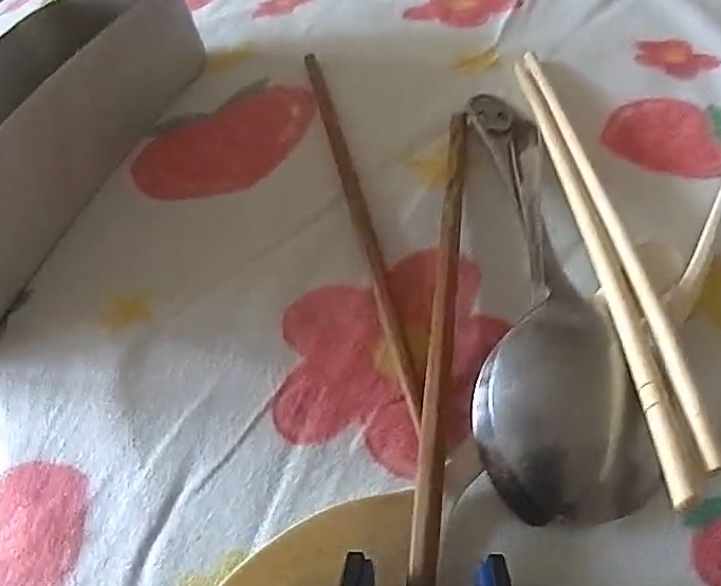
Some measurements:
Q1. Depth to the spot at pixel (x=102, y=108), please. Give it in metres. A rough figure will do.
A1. Seen from the camera, the spot at pixel (x=102, y=108) lies at a depth of 0.25 metres.

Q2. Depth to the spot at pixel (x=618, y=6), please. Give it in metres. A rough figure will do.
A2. Seen from the camera, the spot at pixel (x=618, y=6) lies at a depth of 0.27 metres.

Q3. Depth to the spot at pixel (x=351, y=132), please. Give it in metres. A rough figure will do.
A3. Seen from the camera, the spot at pixel (x=351, y=132) lies at a depth of 0.24 metres.

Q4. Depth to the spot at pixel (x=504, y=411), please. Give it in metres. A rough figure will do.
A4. Seen from the camera, the spot at pixel (x=504, y=411) lies at a depth of 0.13 metres.

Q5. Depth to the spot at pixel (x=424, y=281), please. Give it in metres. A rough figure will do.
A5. Seen from the camera, the spot at pixel (x=424, y=281) lies at a depth of 0.18 metres.

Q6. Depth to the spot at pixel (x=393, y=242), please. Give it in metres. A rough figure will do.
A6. Seen from the camera, the spot at pixel (x=393, y=242) lies at a depth of 0.19 metres.

